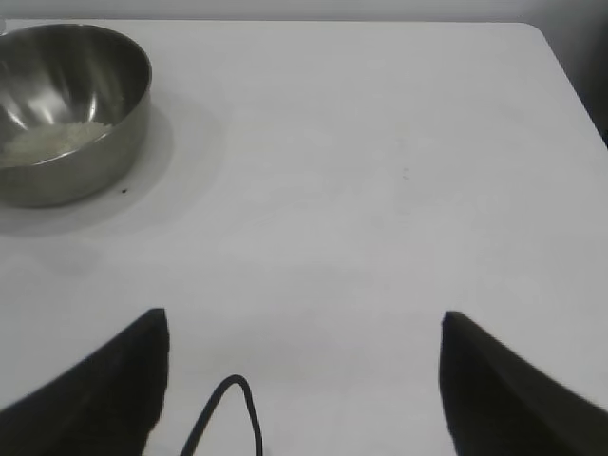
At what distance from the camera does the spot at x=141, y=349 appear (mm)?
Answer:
The depth is 101 millimeters.
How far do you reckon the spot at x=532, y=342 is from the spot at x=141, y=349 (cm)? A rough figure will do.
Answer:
Somewhere around 32 centimeters.
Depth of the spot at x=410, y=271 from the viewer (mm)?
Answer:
383 millimeters, roughly.
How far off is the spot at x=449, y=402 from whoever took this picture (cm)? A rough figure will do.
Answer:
That's 11 centimeters.
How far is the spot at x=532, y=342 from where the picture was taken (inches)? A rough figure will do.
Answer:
Around 14 inches.
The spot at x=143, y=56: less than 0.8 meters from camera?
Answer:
yes
